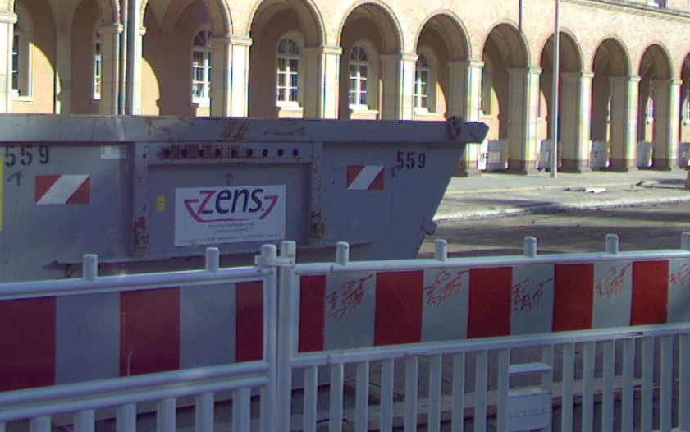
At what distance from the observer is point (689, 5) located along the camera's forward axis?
3531 cm

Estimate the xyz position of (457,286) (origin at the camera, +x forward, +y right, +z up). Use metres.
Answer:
(8.50, 1.06, -0.65)

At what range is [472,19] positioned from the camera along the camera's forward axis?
25.4 meters

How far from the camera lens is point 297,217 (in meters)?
4.66

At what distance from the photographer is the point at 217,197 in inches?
172

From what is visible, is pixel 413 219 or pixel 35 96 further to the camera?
pixel 35 96

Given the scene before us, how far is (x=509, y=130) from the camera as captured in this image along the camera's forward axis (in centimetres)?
2799

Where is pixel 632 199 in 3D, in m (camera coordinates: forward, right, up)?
(22.74, 7.19, 0.51)

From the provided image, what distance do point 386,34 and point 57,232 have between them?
66.0 ft

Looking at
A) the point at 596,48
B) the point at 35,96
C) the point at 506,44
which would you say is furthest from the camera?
the point at 596,48

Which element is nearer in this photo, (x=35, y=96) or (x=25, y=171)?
(x=25, y=171)

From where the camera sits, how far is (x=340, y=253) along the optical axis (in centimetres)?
493

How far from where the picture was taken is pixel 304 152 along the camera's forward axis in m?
4.65

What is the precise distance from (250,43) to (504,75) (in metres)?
9.14

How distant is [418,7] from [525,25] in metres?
5.34

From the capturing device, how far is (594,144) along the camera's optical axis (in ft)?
107

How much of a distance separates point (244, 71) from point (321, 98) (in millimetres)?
3243

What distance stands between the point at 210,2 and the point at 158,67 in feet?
10.4

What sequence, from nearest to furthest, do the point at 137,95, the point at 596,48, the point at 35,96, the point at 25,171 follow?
the point at 25,171, the point at 35,96, the point at 137,95, the point at 596,48

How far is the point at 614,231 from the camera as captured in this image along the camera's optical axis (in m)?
15.2

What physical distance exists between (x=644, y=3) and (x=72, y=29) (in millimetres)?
22323

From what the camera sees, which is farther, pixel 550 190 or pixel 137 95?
pixel 550 190

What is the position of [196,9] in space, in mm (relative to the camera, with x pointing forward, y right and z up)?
(21639, -4053, 5439)
